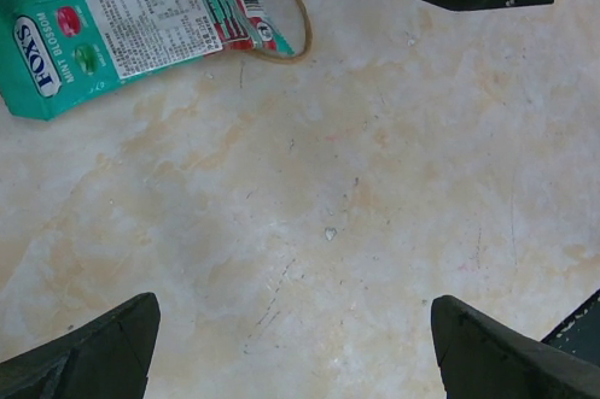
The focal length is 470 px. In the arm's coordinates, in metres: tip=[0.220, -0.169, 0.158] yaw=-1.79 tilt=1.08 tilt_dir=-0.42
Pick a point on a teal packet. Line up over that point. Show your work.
Teal packet: pixel (77, 27)
Where the gripper would land: (212, 317)
Offset right in the picture ≈ -0.084 m
Offset up in the picture ≈ 0.150 m
Picture right, in the arm's axes = (cos(yaw), sin(yaw)) = (cos(-1.79), sin(-1.79)) = (-0.217, -0.976)
Picture up, in the arm's axes = (-sin(yaw), cos(yaw)) = (0.976, -0.217)
Move = offset right × picture right + offset up × picture up = -0.084 × (-0.217, -0.976) + 0.150 × (0.976, -0.217) = (0.165, 0.049) m
Goal = tip + move = (0.220, -0.169) + (0.165, 0.049) = (0.385, -0.120) m
Length of the move = √(0.165² + 0.049²) = 0.172 m
Lined up already (within 0.02 m)? 0.172 ≥ 0.02, so no
